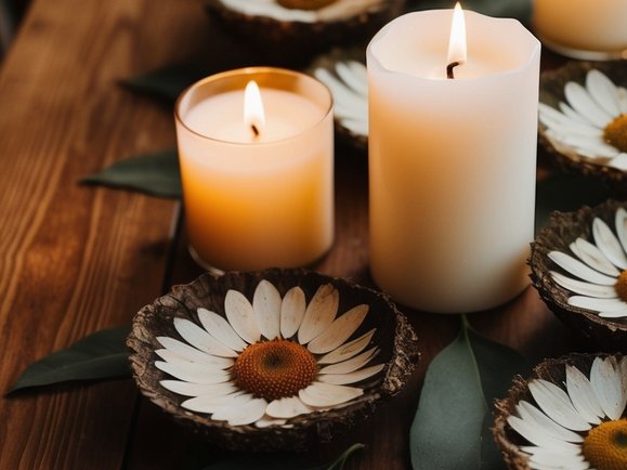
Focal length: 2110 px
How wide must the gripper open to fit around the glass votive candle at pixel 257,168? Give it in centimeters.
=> 6.6cm
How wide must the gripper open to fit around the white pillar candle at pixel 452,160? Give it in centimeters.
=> 6.9cm
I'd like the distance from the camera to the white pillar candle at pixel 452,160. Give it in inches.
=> 34.4in
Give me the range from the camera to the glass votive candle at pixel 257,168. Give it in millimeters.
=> 906mm
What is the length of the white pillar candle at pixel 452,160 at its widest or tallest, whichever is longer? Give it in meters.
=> 0.127m
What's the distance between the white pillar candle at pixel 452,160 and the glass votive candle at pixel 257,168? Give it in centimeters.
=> 9.0cm
